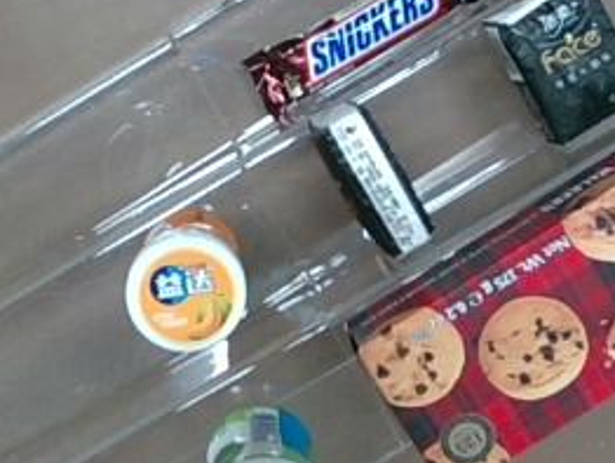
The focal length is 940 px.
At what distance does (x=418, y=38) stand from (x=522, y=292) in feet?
0.47

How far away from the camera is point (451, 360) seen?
418 mm

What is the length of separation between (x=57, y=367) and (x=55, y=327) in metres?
0.03

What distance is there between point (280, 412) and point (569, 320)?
0.14 meters

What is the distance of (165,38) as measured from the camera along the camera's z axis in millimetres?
552

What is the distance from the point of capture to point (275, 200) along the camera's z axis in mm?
579

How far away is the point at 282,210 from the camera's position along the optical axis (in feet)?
1.91

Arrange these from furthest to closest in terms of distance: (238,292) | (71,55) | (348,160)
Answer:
(71,55)
(348,160)
(238,292)

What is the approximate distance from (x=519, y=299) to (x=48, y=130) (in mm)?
299

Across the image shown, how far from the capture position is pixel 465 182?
1.902ft

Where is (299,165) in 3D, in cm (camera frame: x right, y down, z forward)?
(-0.6, -4.1, 57.6)

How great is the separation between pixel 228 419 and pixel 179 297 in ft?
0.28

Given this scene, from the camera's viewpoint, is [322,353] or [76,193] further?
[76,193]

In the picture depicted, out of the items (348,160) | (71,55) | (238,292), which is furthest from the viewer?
(71,55)

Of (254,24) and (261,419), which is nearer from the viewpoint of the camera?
(261,419)

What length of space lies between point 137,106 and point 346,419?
22.5 cm

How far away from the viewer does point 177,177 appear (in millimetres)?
567

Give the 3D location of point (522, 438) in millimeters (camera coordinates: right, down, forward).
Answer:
(94, 91, 425)

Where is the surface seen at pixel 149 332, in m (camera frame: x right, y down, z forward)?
(-0.069, 0.044, 0.401)

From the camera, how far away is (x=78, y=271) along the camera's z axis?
1.849 ft

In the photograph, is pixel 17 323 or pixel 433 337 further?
pixel 17 323

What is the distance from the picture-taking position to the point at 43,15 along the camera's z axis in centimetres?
54.5

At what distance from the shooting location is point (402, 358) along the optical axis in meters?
0.42
